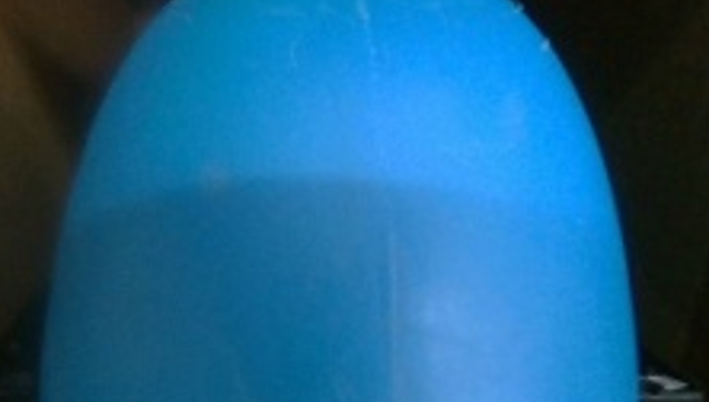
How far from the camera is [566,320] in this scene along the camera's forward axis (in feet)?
0.231

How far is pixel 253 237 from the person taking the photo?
62 millimetres

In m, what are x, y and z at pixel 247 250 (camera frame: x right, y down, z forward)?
(-0.010, 0.004, 0.062)

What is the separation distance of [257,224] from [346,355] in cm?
1.4

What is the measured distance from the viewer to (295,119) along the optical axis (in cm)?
6.6

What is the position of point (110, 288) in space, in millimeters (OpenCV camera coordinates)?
(-24, 8, 64)

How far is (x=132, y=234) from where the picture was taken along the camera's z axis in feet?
0.211

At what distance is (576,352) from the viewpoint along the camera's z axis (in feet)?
0.231

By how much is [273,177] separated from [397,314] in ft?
0.055

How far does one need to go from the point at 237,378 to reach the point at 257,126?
0.024 meters

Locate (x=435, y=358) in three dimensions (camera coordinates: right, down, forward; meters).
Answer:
(0.007, 0.014, 0.063)

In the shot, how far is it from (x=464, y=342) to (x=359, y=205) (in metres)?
0.016

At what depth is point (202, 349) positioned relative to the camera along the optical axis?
0.199 feet

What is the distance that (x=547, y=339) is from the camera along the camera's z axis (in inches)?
2.70

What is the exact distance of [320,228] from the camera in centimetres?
6.3

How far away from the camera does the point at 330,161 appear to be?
2.56 inches
